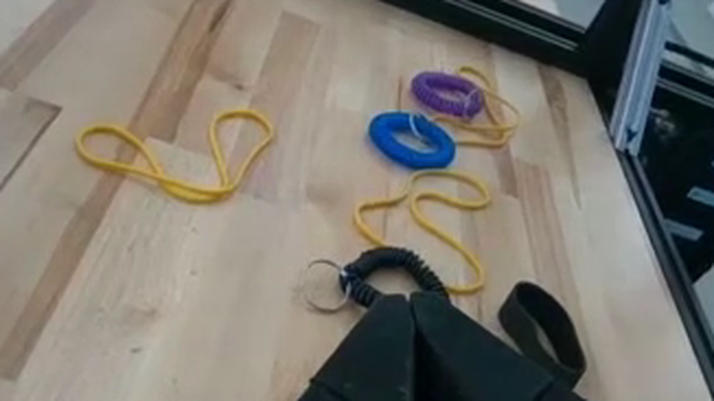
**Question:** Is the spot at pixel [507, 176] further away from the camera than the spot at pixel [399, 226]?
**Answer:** Yes

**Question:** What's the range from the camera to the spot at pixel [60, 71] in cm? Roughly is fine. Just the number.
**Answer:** 38

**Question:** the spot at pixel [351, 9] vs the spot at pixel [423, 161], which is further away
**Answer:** spot at pixel [351, 9]

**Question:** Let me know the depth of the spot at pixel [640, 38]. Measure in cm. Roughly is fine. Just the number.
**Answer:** 58

